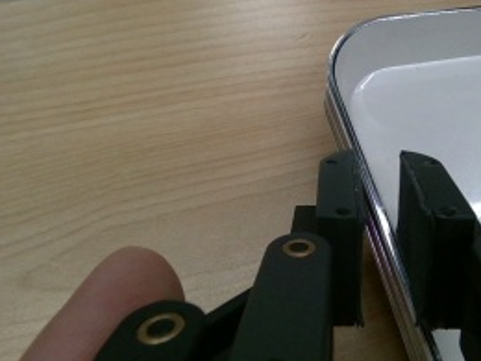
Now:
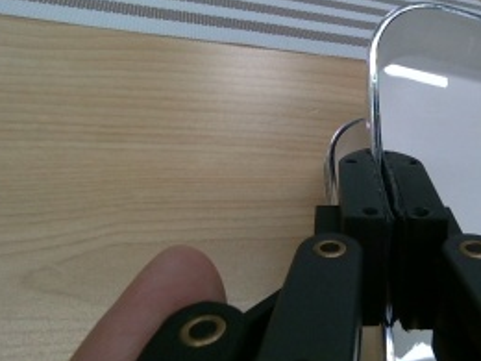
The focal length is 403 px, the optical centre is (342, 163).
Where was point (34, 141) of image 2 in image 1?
[6, 136]
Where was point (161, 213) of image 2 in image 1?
[151, 186]
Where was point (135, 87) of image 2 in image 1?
[102, 54]
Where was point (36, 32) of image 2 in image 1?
out of view
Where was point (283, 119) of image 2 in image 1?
[270, 54]
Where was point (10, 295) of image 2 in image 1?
[11, 299]
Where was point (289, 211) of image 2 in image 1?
[290, 157]
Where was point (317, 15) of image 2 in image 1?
out of view
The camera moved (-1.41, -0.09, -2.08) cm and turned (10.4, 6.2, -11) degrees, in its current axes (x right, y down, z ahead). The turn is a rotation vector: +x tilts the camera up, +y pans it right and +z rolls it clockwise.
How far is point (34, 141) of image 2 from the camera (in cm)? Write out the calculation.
In image 1: (6, 136)
Lens distortion: small
Corrected for the turn = (6, 136) rotated by (-10.4, -6.2, 11) degrees = (-65, 136)
Disparity in x = -65 - 34 = -99 px
Pixels from centre = -65 - 342 = -407 px
Depth = (focal length * move right - pixels from centre * move ahead) / disparity = (403 * (-1.41) - (-407) * (-2.08)) / (-99) = (-568.23 - 846.56) / (-99) = -1414.79 / (-99) = 14.3 cm
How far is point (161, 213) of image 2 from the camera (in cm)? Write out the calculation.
In image 1: (151, 186)
Lens distortion: small
Corrected for the turn = (151, 186) rotated by (-10.4, -6.2, 11) degrees = (82, 219)
Disparity in x = 82 - 161 = -79 px
Pixels from centre = 82 - 342 = -260 px
Depth = (focal length * move right - pixels from centre * move ahead) / disparity = (403 * (-1.41) - (-260) * (-2.08)) / (-79) = (-568.23 - 540.8) / (-79) = -1109.03 / (-79) = 14.0 cm
